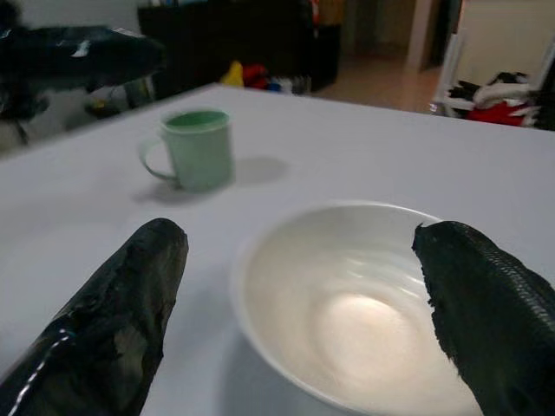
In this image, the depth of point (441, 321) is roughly 8.8 cm.
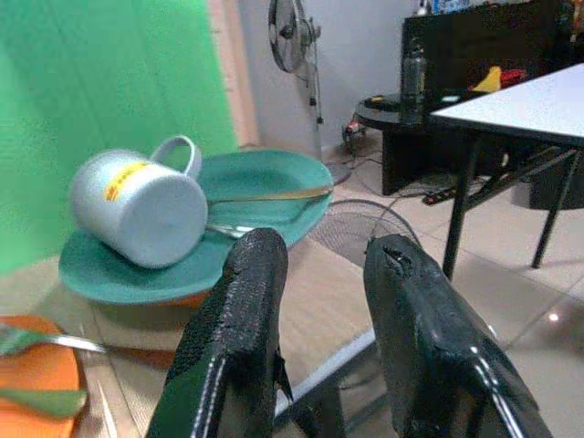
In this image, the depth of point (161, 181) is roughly 24.4 cm.
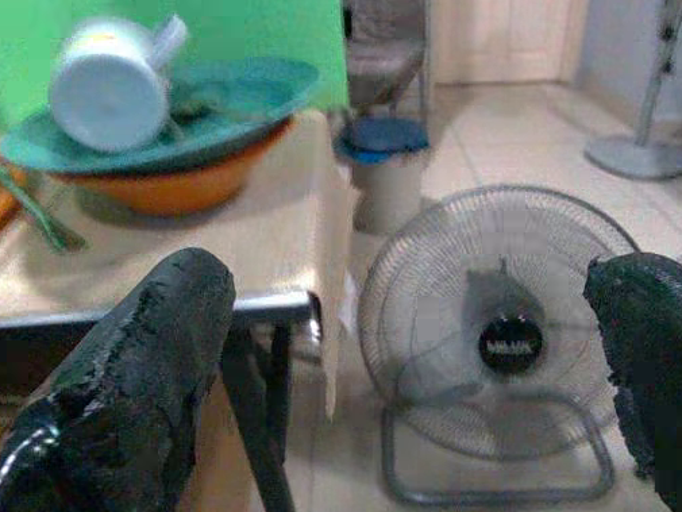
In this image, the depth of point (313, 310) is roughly 36.1 cm.
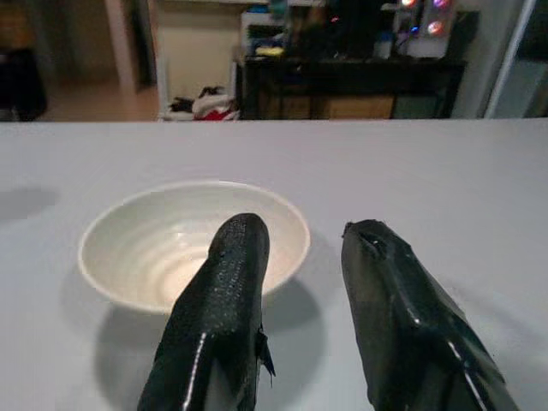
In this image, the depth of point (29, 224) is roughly 35.2 cm.
